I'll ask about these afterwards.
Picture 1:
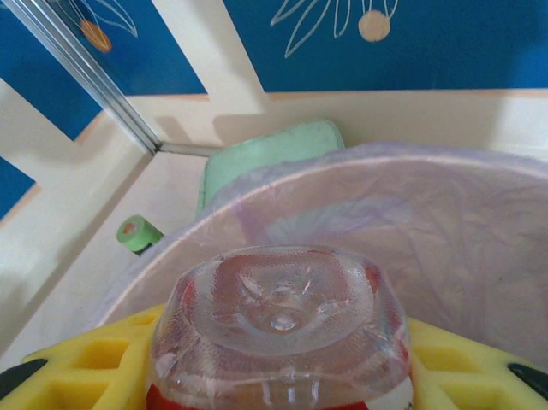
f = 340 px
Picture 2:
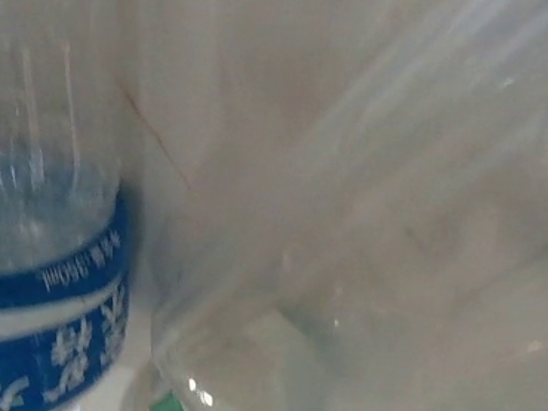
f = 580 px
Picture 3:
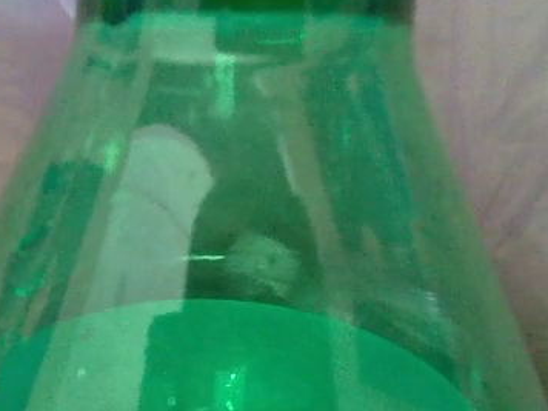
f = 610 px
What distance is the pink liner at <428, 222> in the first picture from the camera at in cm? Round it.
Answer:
17 centimetres
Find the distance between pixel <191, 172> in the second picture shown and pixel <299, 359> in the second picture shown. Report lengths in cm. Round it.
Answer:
6 centimetres
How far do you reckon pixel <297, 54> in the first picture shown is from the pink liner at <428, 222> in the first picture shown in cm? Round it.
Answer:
35 centimetres
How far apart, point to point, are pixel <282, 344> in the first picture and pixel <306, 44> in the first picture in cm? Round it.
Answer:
44 centimetres
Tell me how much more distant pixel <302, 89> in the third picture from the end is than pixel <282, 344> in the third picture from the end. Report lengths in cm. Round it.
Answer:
43 centimetres
